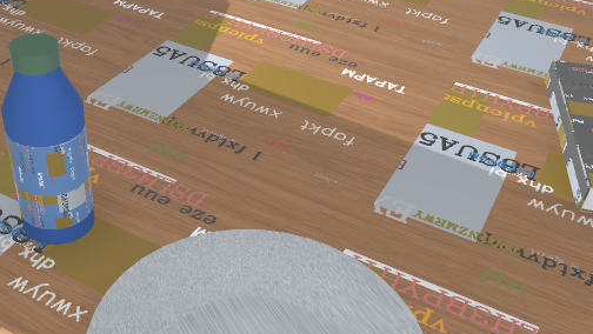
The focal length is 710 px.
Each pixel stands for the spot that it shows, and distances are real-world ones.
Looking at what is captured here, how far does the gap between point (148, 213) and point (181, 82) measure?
0.637 feet

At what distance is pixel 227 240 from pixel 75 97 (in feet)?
0.46

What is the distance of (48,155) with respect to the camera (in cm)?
44.6

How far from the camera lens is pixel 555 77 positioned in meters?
0.72

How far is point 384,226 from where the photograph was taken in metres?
0.55

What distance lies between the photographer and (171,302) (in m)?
0.45

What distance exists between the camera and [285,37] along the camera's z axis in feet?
2.56

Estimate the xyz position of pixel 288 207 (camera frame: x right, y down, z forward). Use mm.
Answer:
(-7, 32, 554)

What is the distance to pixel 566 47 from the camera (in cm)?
82.0

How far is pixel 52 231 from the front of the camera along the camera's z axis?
48.4cm

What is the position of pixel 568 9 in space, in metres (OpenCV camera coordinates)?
(0.322, -0.186, 0.902)

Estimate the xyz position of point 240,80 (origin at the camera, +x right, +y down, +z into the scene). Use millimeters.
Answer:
(-56, -85, 700)

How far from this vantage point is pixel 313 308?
18.35 inches

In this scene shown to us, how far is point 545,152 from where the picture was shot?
25.65 inches
